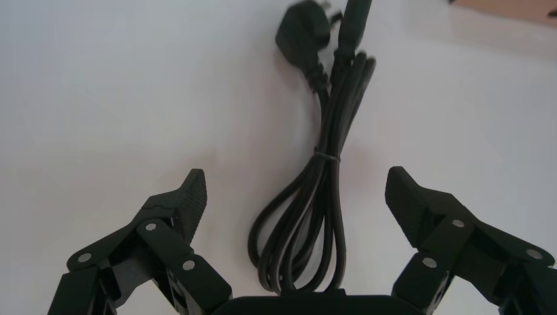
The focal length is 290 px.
[request] Is pixel (x=237, y=209) or is pixel (x=478, y=102) the farther one from the camera? Reply in plain English.
[reply] In this photo, of pixel (x=237, y=209) and pixel (x=478, y=102), the more distant one is pixel (x=478, y=102).
[request] For the log: distance between pixel (x=444, y=127) and pixel (x=478, y=102)? Reply in plain English.
[reply] Pixel (x=478, y=102) lies at a distance from pixel (x=444, y=127) of about 38 millimeters.
[request] How far are pixel (x=414, y=61) and pixel (x=48, y=54) from each other? Reply in plain English.
[reply] Pixel (x=48, y=54) lies at a distance from pixel (x=414, y=61) of about 243 millimeters.
[request] what depth is pixel (x=172, y=146) at
Reply in plain English.
[reply] In camera coordinates, pixel (x=172, y=146) has a depth of 185 millimeters.
[request] how far between pixel (x=172, y=146) and pixel (x=237, y=209)
Reply in plain English.
[reply] The real-world distance between pixel (x=172, y=146) and pixel (x=237, y=209) is approximately 59 millimeters.
